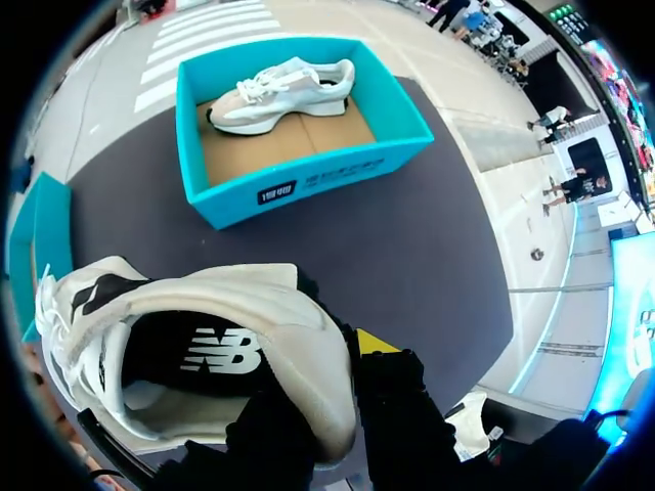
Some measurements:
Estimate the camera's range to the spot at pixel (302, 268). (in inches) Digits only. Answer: 13.9
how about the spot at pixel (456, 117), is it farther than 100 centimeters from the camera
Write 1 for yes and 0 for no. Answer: 1
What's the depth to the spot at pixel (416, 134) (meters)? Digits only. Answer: 0.330
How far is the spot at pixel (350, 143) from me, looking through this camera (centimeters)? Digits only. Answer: 40.5
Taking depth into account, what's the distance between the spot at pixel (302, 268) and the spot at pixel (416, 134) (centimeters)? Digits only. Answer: 31.1
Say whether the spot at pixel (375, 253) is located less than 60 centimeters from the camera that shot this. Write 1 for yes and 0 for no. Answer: 1
